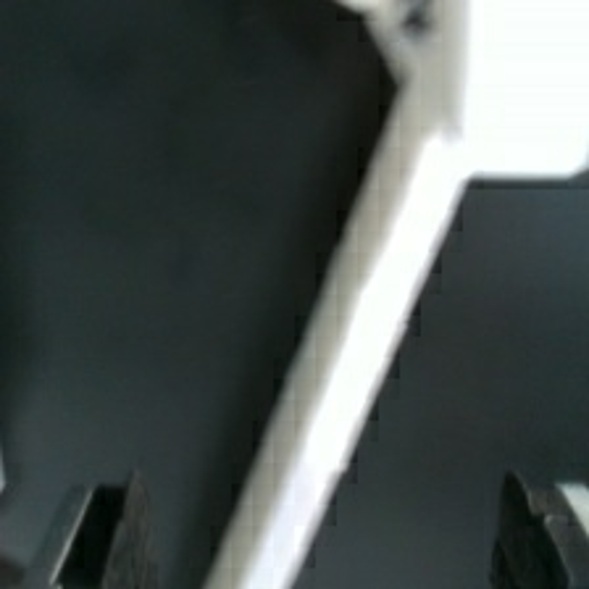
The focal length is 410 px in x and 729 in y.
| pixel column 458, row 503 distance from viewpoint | 0.265 m. |
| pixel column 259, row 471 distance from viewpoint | 0.221 m. |
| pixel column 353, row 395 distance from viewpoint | 0.193 m. |
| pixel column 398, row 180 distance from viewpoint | 0.175 m. |
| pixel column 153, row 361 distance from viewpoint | 0.201 m. |
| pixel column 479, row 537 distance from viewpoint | 0.276 m. |
